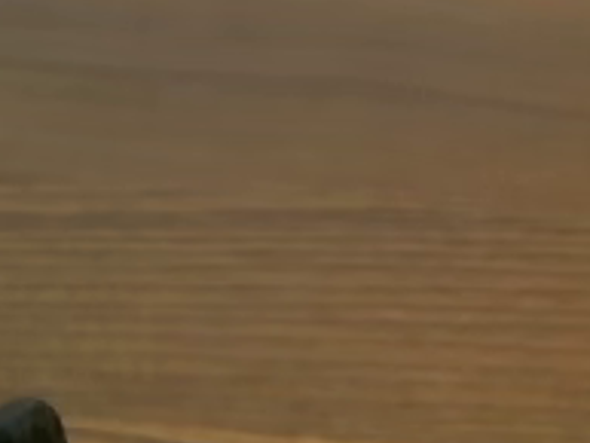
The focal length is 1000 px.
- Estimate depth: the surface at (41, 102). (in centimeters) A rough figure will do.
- ~50 centimeters
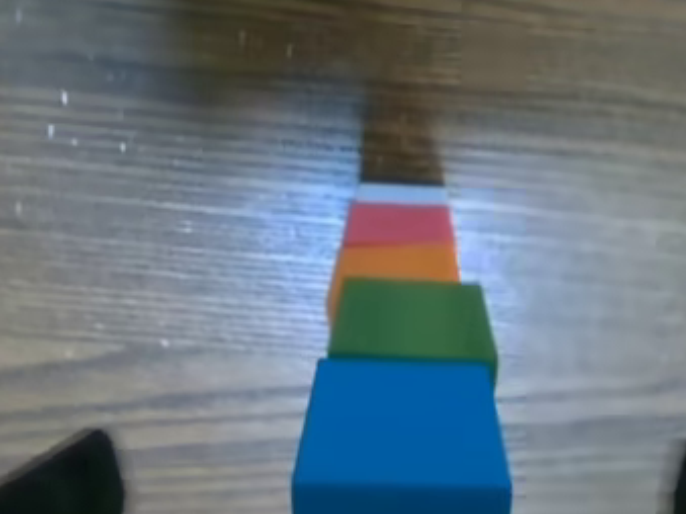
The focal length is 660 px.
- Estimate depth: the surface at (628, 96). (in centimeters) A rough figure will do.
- ~18 centimeters
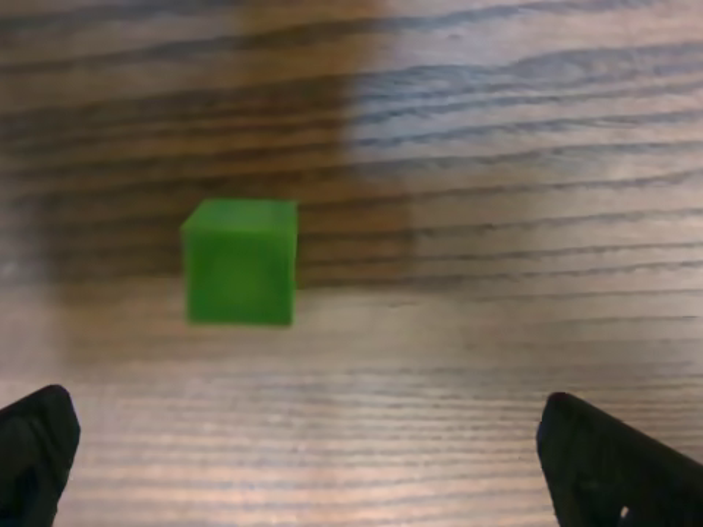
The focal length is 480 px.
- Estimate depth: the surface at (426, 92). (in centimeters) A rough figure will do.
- ~13 centimeters
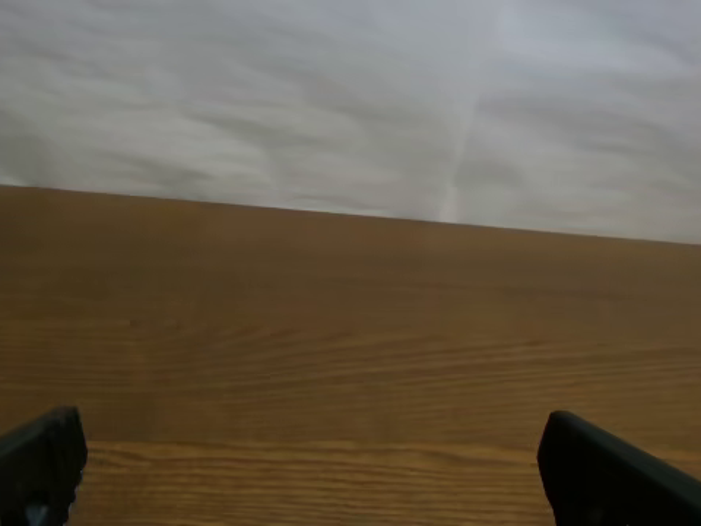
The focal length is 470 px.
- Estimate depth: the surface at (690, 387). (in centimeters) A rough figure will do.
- ~45 centimeters
